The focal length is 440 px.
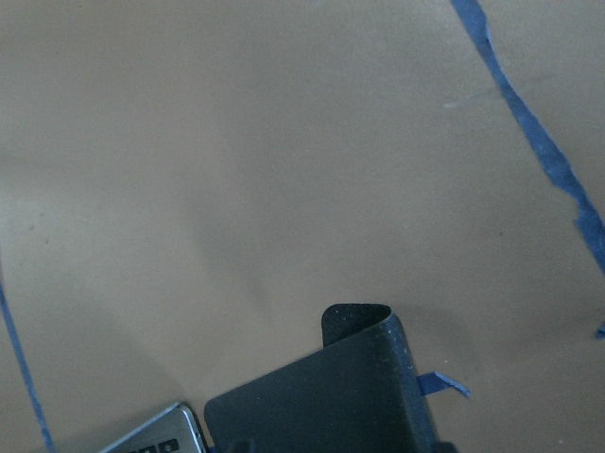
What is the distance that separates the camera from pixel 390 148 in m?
0.225

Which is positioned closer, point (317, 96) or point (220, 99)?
point (317, 96)

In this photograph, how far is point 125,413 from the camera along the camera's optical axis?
30.5 cm

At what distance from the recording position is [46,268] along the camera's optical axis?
13.35 inches

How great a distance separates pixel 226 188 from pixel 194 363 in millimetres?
115

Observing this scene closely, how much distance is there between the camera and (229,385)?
0.269 meters

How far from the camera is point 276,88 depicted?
0.253 m

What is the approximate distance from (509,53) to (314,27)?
103 mm

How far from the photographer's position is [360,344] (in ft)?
0.717

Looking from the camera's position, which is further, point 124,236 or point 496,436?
point 124,236

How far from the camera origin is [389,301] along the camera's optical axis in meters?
0.226

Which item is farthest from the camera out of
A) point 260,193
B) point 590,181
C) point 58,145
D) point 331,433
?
point 58,145

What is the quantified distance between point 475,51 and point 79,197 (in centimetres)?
28.0

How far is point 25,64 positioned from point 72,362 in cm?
23.8

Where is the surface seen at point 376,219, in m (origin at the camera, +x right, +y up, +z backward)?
(0.038, 0.003, -0.229)

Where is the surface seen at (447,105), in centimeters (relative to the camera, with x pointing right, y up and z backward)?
(7.0, 5.9, -21.3)

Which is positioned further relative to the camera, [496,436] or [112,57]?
[112,57]

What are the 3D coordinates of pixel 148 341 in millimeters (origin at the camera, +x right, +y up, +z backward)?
(-105, -79, -296)

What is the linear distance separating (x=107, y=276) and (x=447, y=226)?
9.24 inches

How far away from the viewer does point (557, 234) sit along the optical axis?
0.638 ft

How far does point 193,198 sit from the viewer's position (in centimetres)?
27.9

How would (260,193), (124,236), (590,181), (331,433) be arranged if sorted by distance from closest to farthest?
(590,181) → (331,433) → (260,193) → (124,236)
